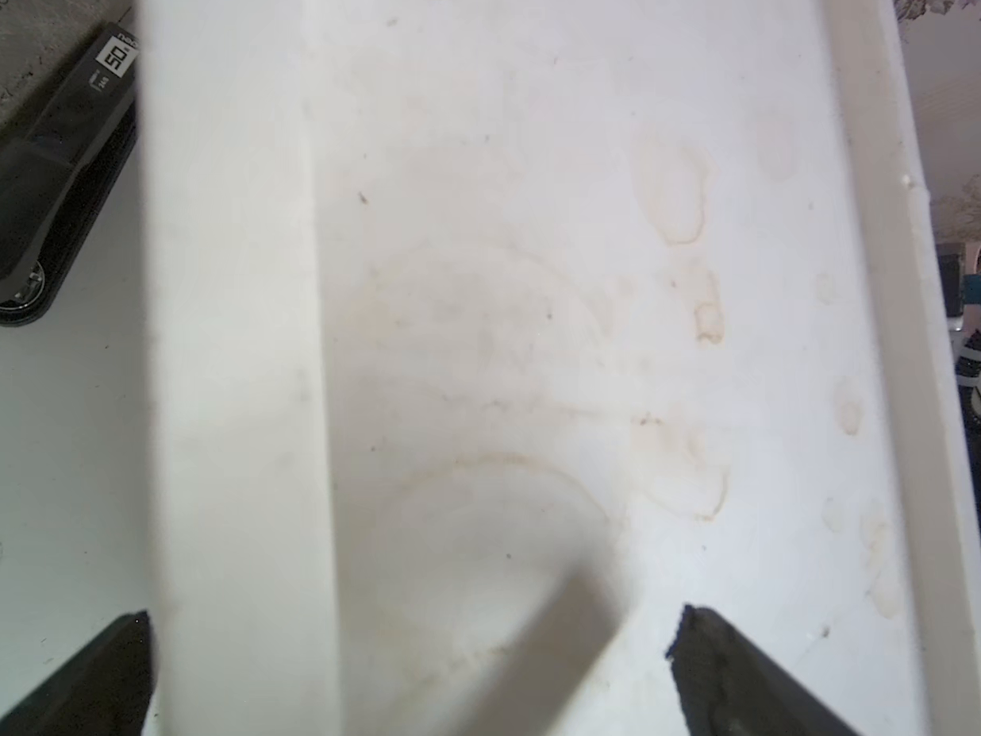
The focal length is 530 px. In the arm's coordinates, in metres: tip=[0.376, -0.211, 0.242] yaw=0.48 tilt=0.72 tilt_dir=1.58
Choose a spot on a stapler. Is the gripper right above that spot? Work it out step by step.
Stapler: at (36, 197)
Where the gripper would land: (419, 640)
Offset right in the image ≈ -0.111 m
Offset up in the image ≈ 0.129 m
Image right, in the arm's axes = (cos(yaw), sin(yaw)) = (cos(0.48), sin(0.48)) = (0.887, 0.462)
Image up, in the arm's axes = (-sin(yaw), cos(yaw)) = (-0.462, 0.887)
Move = offset right × image right + offset up × image up = -0.111 × (0.887, 0.462) + 0.129 × (-0.462, 0.887) = (-0.158, 0.063) m
Goal = tip + move = (0.376, -0.211) + (-0.158, 0.063) = (0.218, -0.148) m
Length of the move = √((-0.158)² + 0.063²) = 0.170 m
Lined up (within 0.02 m)? 0.170 ≥ 0.02, so no
